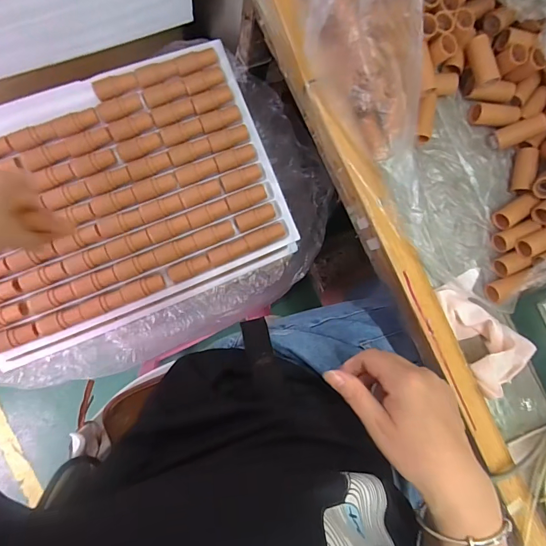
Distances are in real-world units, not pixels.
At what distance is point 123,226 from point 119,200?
1.33 inches

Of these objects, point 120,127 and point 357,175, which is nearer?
point 357,175

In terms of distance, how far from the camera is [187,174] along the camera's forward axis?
0.530m

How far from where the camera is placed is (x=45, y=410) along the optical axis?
99.0cm

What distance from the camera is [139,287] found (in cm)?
52.7

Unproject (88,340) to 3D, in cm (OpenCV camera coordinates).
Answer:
(-26.8, 9.8, 56.0)

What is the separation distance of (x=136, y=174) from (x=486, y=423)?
50.8 centimetres

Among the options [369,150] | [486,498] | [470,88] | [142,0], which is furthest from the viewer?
[142,0]

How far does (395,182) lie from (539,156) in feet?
0.608

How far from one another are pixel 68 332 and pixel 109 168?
0.228 m

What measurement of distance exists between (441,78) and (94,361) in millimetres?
570

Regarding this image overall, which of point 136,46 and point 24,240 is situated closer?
point 24,240

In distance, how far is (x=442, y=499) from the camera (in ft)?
0.883

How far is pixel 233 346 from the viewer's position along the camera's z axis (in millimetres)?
459

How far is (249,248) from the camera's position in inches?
21.62

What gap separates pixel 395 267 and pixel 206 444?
0.760ft

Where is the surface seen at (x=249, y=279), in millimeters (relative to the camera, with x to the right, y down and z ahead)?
(-36, 10, 595)

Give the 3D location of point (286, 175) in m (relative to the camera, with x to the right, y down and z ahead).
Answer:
(0.020, -0.149, 0.585)

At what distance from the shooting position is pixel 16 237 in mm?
380

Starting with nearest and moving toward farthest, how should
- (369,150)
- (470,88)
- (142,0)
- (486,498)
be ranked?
(486,498), (369,150), (470,88), (142,0)

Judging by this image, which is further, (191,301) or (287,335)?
(191,301)

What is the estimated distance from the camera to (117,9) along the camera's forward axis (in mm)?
520

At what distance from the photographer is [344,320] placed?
48.7cm
